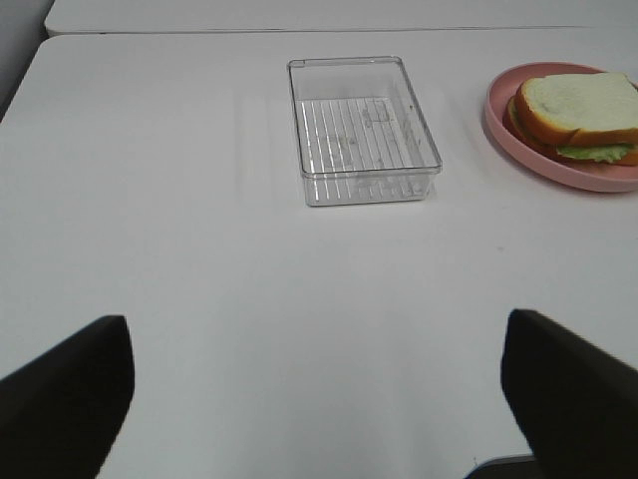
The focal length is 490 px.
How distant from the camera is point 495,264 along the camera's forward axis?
1.445 feet

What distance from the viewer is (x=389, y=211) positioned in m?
0.480

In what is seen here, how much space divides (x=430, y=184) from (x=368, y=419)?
22.7cm

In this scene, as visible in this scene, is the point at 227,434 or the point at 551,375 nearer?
the point at 551,375

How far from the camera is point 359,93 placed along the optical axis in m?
0.601

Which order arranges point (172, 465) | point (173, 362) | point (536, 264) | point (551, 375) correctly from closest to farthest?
point (551, 375)
point (172, 465)
point (173, 362)
point (536, 264)

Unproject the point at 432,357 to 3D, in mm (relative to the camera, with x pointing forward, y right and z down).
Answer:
(380, 89, 108)

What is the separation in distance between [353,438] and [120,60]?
1.773ft

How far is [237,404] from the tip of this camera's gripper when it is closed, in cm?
25.9

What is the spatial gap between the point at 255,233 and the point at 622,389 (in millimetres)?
391

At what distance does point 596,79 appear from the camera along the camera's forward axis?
0.552 meters

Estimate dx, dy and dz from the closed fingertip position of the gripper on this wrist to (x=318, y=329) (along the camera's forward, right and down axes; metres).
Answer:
(0.272, 0.001, 0.058)

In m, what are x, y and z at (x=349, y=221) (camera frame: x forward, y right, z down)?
(0.471, 0.031, 0.003)

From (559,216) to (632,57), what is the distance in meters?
0.351

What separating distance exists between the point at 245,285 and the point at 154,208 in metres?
0.129

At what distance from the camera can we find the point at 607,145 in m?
0.515

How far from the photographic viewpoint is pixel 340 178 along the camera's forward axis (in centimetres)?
44.8

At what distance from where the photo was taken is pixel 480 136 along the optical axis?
1.832ft

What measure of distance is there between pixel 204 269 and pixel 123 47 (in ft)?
1.287

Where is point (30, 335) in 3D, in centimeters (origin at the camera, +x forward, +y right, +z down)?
(38.3, -22.1, 9.1)

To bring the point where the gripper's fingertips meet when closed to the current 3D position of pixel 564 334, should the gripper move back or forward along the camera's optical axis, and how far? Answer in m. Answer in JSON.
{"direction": "back", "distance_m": 0.018}

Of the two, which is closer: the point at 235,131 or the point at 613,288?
the point at 613,288

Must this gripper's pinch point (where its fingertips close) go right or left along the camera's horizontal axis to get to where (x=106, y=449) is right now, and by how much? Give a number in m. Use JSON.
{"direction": "left", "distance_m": 0.045}

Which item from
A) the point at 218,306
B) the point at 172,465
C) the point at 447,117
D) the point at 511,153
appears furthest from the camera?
the point at 447,117

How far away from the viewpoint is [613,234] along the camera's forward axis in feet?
1.533

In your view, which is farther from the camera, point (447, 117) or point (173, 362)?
point (447, 117)

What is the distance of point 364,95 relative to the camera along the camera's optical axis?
0.603 meters
